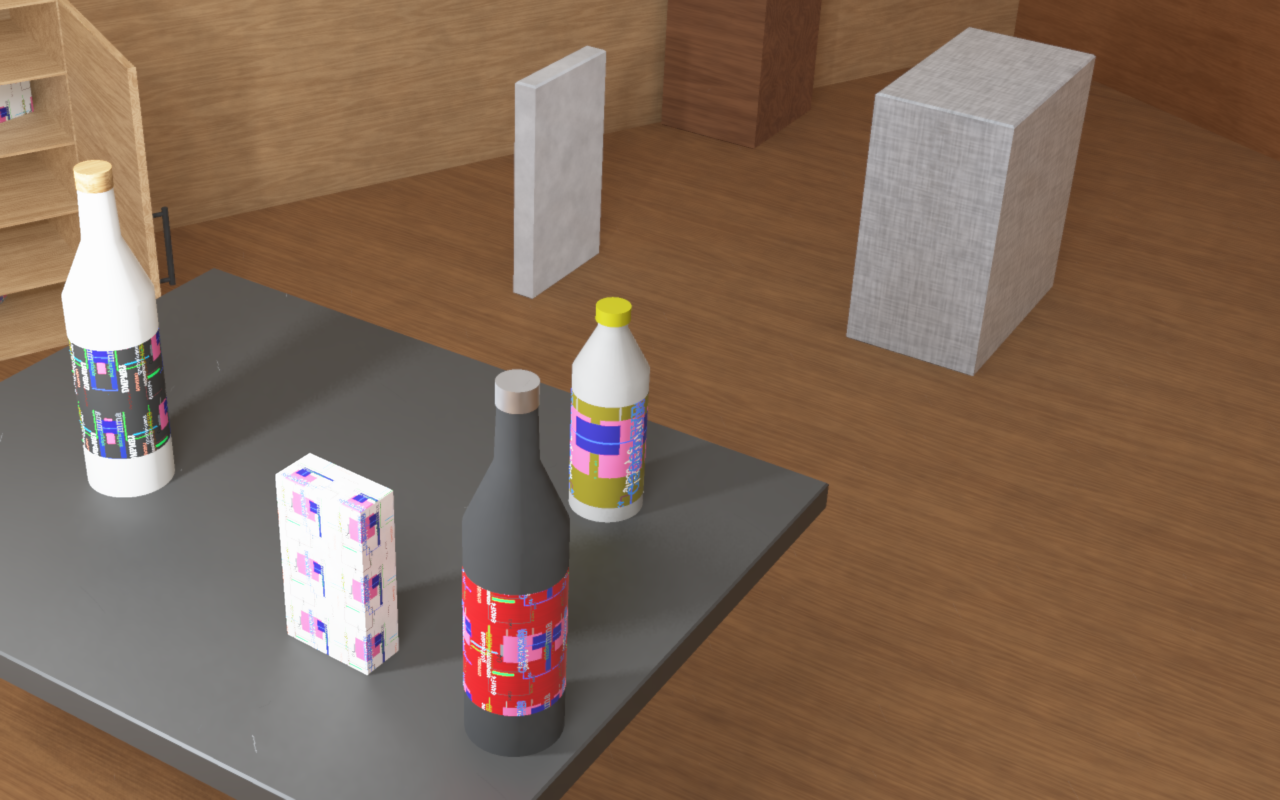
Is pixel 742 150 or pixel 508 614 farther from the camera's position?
pixel 742 150

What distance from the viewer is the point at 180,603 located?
1.427 m

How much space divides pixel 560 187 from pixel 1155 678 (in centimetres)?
153.1

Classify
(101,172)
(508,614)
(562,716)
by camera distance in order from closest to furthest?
(508,614) → (562,716) → (101,172)

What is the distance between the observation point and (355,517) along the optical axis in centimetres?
128.6

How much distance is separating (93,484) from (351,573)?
367 millimetres

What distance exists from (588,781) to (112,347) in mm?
1105

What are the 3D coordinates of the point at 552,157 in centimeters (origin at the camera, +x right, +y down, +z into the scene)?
(-17.1, -47.5, 341.5)

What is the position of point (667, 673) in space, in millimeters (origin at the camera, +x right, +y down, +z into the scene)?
(22, 221, 1408)

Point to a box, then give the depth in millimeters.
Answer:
(338, 562), 1321 millimeters

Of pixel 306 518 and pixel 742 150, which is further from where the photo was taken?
pixel 742 150

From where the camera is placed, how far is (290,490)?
131.7 centimetres

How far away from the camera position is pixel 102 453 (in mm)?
1530

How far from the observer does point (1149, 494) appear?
301.0 cm

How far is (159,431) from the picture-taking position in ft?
5.058

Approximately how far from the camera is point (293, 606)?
137.8 cm

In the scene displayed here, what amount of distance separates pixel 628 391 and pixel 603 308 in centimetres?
7.4

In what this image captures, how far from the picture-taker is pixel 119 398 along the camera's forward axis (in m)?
1.500
